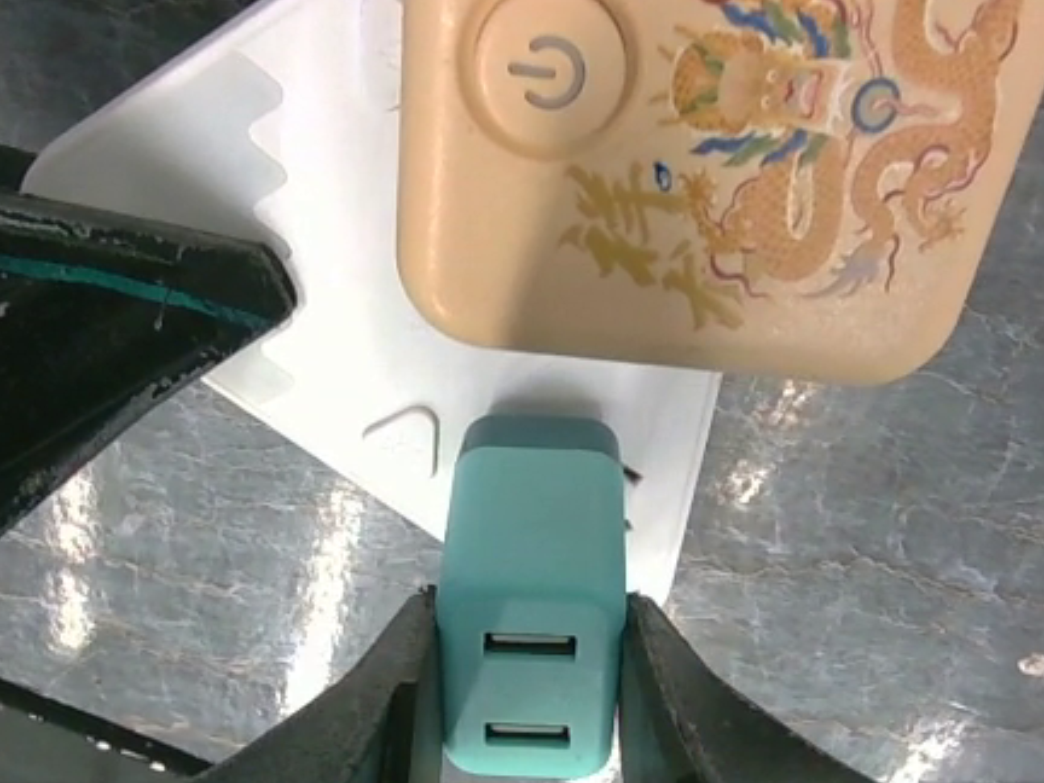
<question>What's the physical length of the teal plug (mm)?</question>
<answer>~56 mm</answer>
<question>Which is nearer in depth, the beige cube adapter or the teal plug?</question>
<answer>The beige cube adapter</answer>
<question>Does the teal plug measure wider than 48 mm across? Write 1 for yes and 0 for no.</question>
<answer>0</answer>
